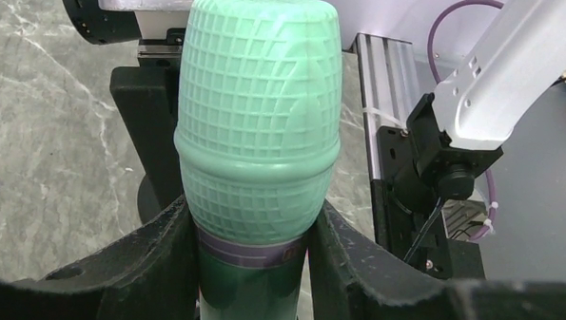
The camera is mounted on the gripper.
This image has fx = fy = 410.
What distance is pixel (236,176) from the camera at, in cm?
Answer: 9.1 centimetres
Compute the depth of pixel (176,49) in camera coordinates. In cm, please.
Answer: 16.6 centimetres
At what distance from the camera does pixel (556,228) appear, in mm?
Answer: 529 millimetres
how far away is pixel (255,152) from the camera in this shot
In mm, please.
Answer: 89 millimetres
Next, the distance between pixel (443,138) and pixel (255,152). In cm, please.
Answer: 31.8 centimetres
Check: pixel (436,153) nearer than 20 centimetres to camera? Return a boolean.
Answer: false
